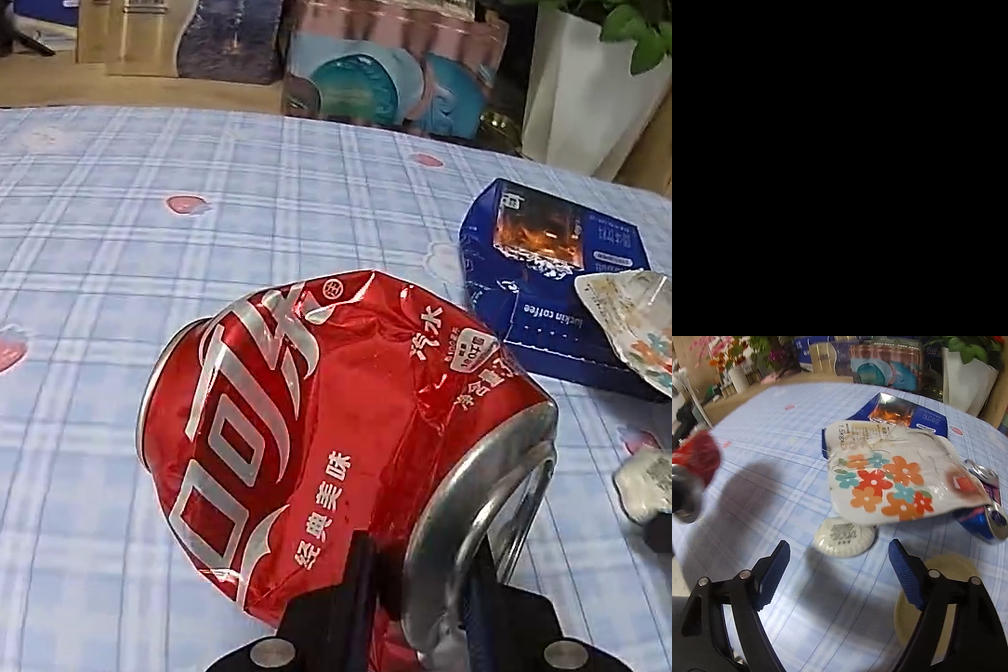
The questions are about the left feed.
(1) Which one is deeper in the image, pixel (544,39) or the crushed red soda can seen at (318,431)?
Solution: Pixel (544,39).
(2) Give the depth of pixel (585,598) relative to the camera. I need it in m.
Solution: 0.190 meters.
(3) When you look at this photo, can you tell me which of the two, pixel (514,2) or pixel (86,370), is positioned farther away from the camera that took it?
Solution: Pixel (514,2).
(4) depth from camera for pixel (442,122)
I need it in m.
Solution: 0.527 meters.
